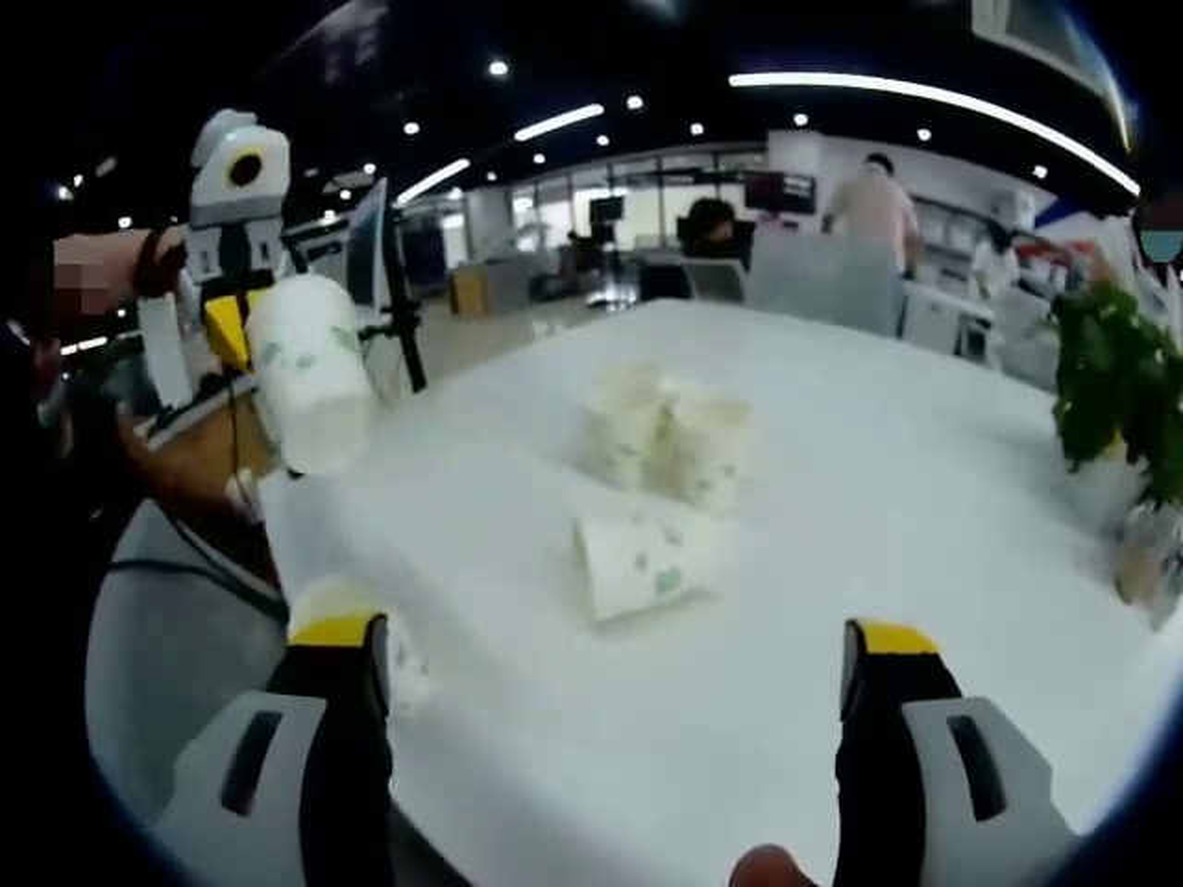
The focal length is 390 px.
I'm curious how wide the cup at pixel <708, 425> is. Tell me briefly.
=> The cup at pixel <708, 425> measures 6.4 centimeters across.
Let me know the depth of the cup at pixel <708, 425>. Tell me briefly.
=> The cup at pixel <708, 425> appears at a camera distance of 30.8 centimeters.
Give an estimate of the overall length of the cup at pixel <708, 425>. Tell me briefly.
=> Tip to tip, the cup at pixel <708, 425> measures about 9.9 centimeters.
